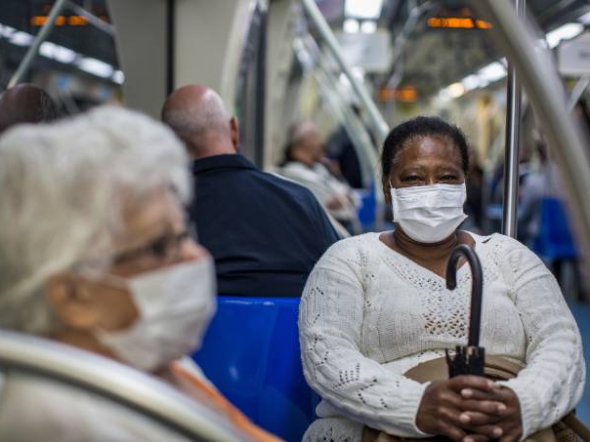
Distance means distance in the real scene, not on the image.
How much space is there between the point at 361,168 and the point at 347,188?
226 cm

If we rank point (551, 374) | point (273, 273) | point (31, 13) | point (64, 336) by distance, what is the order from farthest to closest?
point (31, 13)
point (273, 273)
point (551, 374)
point (64, 336)

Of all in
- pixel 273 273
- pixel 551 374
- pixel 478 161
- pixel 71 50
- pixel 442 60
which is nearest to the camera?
pixel 551 374

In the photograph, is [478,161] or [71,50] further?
[478,161]

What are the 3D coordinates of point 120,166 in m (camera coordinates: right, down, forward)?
(-0.24, -0.07, 1.20)

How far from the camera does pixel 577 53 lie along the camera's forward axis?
764cm

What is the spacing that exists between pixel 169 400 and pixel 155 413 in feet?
0.07

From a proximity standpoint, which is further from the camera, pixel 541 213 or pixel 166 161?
pixel 541 213

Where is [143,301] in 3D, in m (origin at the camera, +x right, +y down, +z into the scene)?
(-0.20, 0.11, 1.20)

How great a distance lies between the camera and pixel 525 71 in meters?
1.23

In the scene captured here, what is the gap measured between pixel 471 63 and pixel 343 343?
58.6 feet

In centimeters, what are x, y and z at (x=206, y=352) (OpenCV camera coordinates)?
(-24, 35, 238)

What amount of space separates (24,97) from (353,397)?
155 centimetres

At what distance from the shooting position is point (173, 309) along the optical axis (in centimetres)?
121

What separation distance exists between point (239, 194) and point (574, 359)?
1116 millimetres

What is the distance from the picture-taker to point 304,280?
273 cm

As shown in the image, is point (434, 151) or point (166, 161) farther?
point (434, 151)

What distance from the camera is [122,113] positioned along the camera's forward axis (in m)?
1.29

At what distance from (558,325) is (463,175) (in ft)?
1.63

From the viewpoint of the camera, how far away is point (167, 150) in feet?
4.15

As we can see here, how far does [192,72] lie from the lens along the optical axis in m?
4.77

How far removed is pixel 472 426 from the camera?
1978 mm

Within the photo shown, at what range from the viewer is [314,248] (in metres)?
2.79
